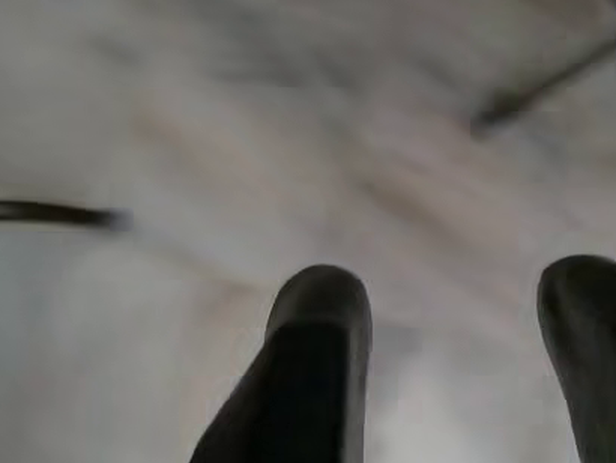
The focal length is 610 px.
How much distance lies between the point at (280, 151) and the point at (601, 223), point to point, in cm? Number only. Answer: 44.7
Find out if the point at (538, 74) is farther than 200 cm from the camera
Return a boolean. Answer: false
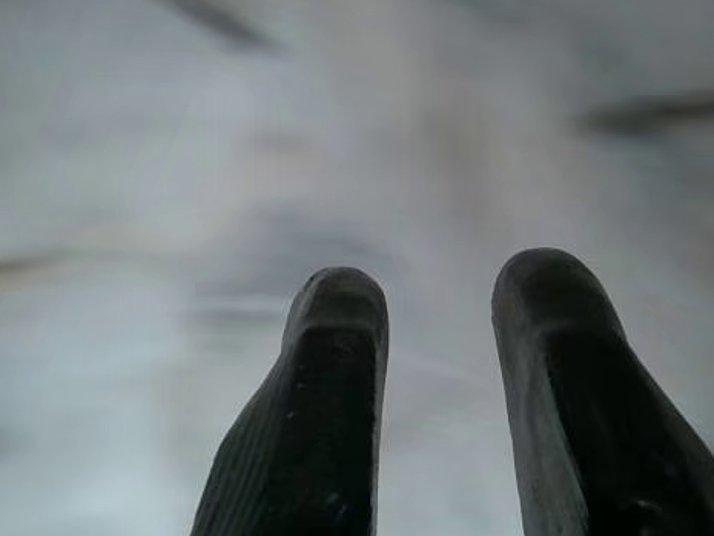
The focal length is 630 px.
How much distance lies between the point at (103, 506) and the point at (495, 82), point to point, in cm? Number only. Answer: 76.4
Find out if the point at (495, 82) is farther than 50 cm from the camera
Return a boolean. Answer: true
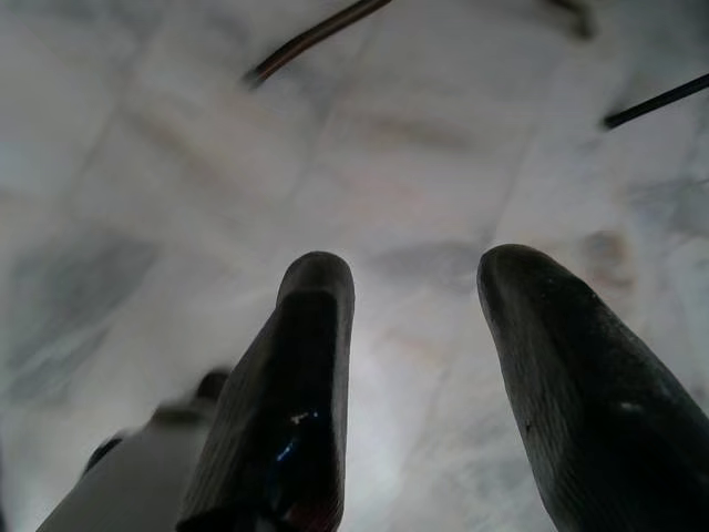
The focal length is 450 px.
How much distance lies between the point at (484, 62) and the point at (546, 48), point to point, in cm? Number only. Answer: 12.6
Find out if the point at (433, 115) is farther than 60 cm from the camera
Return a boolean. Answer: true
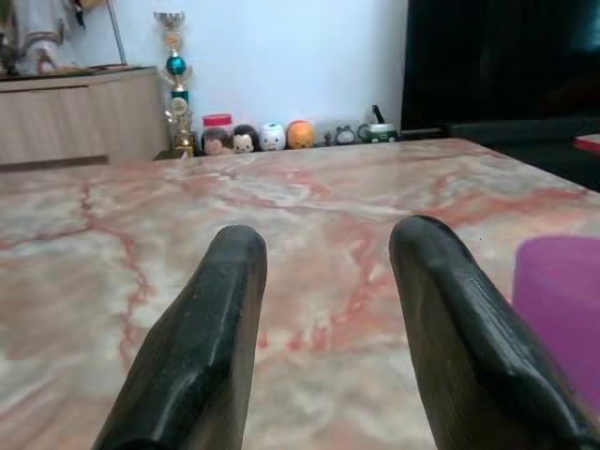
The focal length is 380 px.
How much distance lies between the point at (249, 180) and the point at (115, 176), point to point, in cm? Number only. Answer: 26.7
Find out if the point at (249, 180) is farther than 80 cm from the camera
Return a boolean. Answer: false
